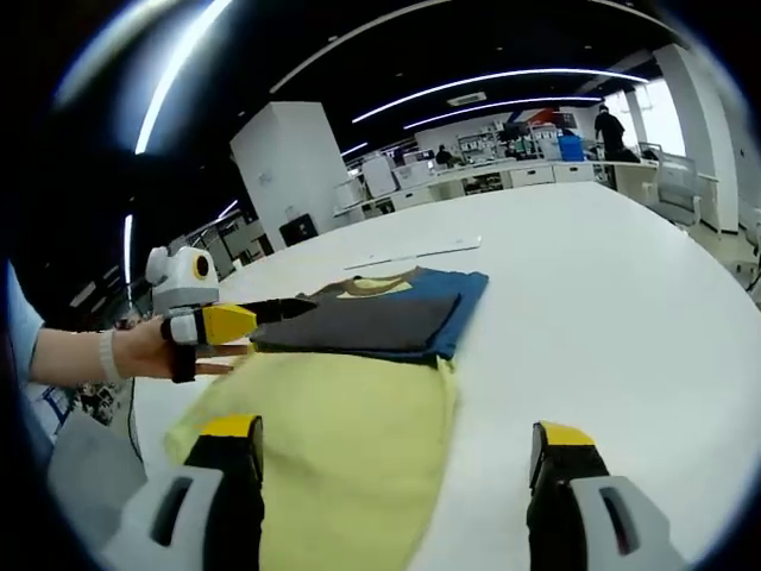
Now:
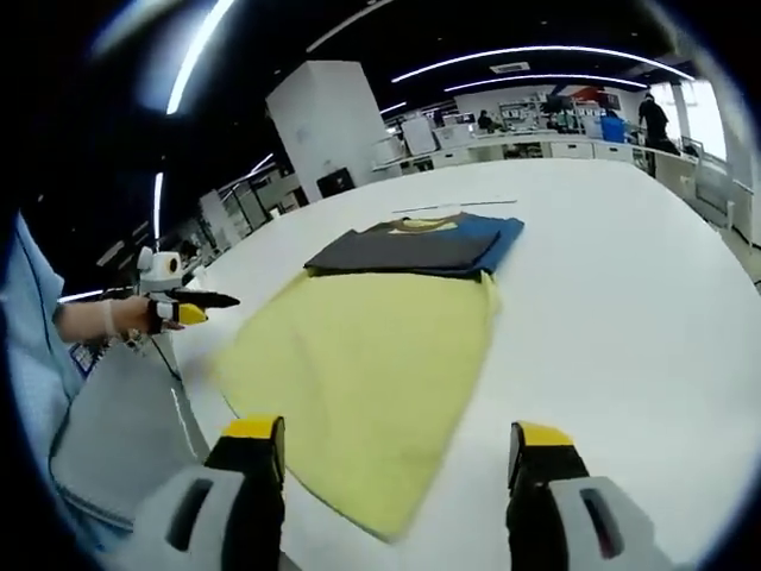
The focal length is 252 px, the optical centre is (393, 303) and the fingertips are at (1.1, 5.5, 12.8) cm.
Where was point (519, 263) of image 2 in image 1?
[484, 324]
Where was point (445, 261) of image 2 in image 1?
[397, 340]
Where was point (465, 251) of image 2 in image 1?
[420, 326]
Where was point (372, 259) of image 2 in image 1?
[320, 337]
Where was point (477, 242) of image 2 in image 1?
[434, 309]
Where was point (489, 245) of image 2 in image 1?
[447, 315]
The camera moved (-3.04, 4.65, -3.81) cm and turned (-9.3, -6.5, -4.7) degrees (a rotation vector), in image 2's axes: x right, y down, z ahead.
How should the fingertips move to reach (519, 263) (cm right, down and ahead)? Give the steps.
Match in image 1: (484, 324)
Lens distortion: too large to triangulate
Depth by eye ≈ 25.1 cm
Right of the camera ≈ 13.9 cm
Down from the camera ≈ -4.5 cm
From the fingertips = (right, down, depth) − fingertips = (13.9, -4.5, 25.1) − (1.1, 5.5, 12.8) = (12.8, -10.0, 12.3) cm
Between the fingers? no
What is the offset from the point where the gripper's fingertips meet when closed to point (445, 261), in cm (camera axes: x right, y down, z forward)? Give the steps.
Match in image 1: (397, 340)
Lens distortion: small
With the camera's turn undone = (397, 340) rotated by (9.3, 6.5, 4.7) degrees = (424, 300)
Parallax in y = 300 − 261 = 39 px
Pixels from centre = 300 − 303 = -3 px
Depth = (focal length × move down − pixels from centre × move ahead) / parallax = (252 × 4.65 − (-3) × (-3.81)) / 39 = (1171.8 − 11.43) / 39 = 1160.37 / 39 = 29.8 cm
Right of the camera ≈ 6.3 cm
Down from the camera ≈ -5.2 cm
From the fingertips = (right, down, depth) − fingertips = (6.3, -5.2, 29.8) − (1.1, 5.5, 12.8) = (5.2, -10.7, 17.0) cm
Between the fingers? no
